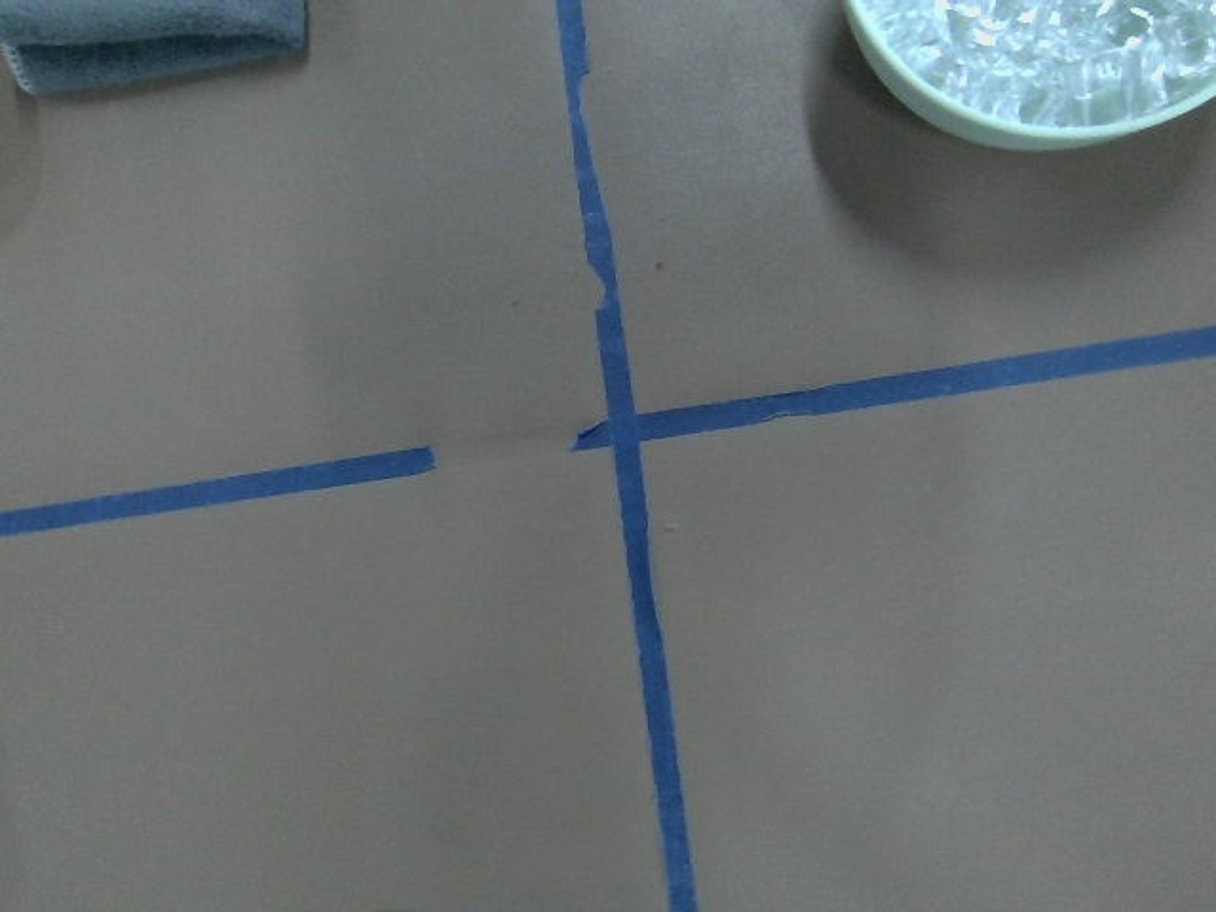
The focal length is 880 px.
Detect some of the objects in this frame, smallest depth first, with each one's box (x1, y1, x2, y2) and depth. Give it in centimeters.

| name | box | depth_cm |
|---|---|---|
| light green bowl | [844, 0, 1216, 150] | 25.8 |
| clear plastic piece | [864, 0, 1216, 127] | 26.9 |
| blue tape | [572, 327, 1216, 452] | 29.9 |
| blue tape | [555, 0, 697, 912] | 32.0 |
| blue tape | [0, 448, 435, 538] | 33.0 |

